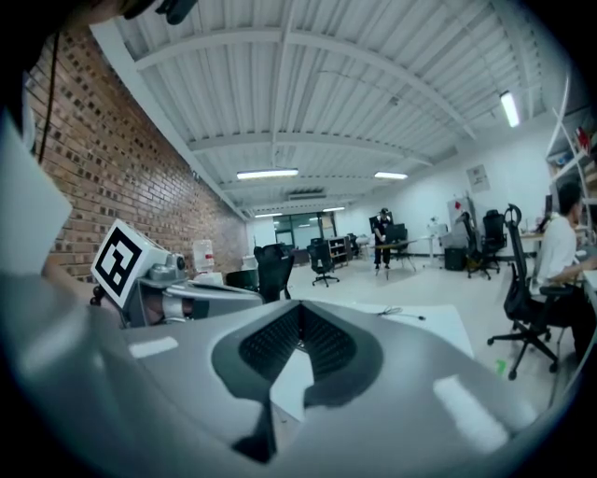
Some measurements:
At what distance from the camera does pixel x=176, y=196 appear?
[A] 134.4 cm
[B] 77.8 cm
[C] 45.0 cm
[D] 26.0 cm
[A]
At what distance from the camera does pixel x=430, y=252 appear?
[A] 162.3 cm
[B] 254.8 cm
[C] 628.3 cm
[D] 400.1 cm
[B]
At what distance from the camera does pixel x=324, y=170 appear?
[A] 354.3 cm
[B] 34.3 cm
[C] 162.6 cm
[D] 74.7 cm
[A]
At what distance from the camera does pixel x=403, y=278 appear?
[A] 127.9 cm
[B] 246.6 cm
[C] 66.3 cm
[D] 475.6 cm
[B]
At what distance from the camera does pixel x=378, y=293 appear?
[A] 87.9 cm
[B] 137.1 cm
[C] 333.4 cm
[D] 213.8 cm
[D]
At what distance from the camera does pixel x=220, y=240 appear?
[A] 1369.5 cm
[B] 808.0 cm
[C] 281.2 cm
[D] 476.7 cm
[C]
